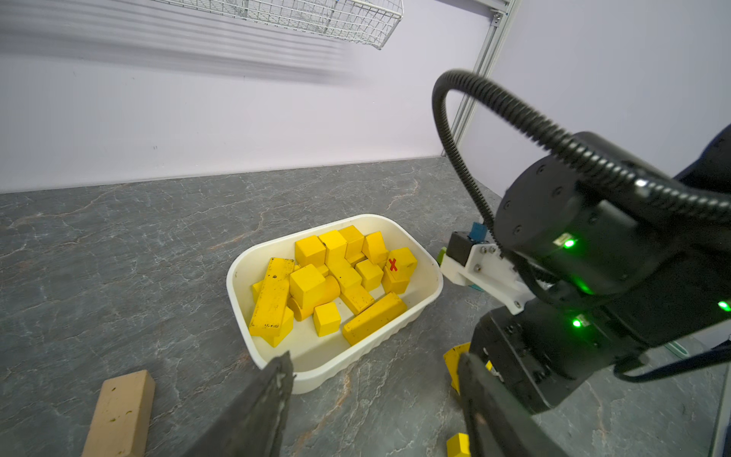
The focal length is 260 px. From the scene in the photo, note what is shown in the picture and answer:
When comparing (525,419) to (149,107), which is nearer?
(525,419)

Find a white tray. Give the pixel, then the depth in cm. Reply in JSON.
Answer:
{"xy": [324, 371], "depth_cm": 22.3}

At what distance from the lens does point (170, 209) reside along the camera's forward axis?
0.42 m

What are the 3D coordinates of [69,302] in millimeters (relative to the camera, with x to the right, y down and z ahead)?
(-328, 79, 281)

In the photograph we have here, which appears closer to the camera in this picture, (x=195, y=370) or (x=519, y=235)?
(x=519, y=235)

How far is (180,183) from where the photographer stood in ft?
1.53

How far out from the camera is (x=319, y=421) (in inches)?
9.86

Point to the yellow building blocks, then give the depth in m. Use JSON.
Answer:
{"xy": [309, 283], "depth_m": 0.302}

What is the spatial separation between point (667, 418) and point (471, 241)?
0.37 meters

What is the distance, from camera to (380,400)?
0.28 m

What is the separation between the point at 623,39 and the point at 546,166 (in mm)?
670

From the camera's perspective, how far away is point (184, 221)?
1.320 feet

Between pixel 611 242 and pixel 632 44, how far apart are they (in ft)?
2.21

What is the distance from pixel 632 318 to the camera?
0.13 meters

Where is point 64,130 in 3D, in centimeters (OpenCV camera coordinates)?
(-46.2, -13.4, 38.9)

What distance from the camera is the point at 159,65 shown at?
0.41 metres

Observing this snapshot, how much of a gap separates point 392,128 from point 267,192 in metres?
0.40

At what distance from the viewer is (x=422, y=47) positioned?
2.124 feet

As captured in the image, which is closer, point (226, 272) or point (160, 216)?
point (226, 272)
